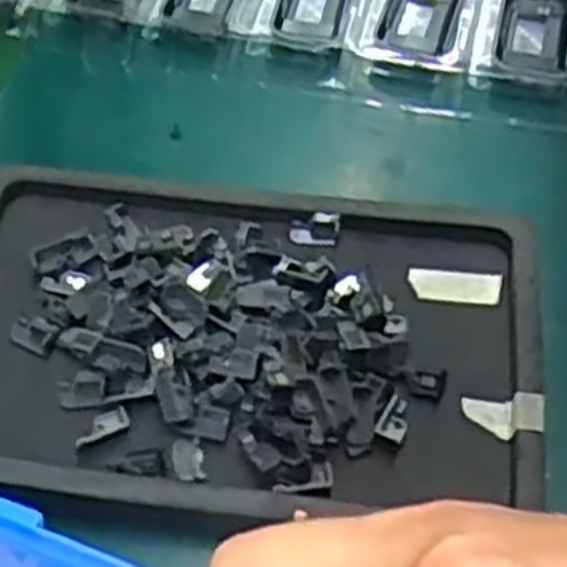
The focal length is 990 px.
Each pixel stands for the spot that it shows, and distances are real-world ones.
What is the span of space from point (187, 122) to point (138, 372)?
0.16 metres

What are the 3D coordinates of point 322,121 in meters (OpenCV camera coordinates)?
(0.020, -0.084, 0.509)

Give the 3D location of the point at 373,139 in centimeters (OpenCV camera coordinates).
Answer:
(4.5, -7.3, 50.2)

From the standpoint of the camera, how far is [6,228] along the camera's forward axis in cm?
43.8

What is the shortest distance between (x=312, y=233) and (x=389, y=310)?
0.05 metres

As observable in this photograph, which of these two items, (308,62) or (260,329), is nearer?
(260,329)

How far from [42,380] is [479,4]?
0.32 m

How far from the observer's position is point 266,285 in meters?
0.42

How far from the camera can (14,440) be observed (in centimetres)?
38.2

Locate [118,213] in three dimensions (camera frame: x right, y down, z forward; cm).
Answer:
(-7.4, -3.2, 44.2)

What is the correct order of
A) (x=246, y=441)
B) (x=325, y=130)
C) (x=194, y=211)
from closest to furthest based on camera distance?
1. (x=246, y=441)
2. (x=194, y=211)
3. (x=325, y=130)

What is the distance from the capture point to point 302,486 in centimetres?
36.7

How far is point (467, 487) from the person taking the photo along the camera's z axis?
0.38 meters

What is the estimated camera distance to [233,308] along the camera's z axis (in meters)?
0.40

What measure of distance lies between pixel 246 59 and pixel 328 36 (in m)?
0.04

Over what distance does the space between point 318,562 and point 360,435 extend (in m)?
0.19

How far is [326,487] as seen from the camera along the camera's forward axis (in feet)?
1.21

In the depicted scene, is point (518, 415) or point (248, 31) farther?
point (248, 31)

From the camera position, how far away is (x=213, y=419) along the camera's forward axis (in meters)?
0.39

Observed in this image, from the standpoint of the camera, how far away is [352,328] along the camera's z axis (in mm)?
403

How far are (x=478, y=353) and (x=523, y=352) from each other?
0.02 m

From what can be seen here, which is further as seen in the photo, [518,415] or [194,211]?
[194,211]

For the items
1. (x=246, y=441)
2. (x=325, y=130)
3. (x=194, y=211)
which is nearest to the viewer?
(x=246, y=441)
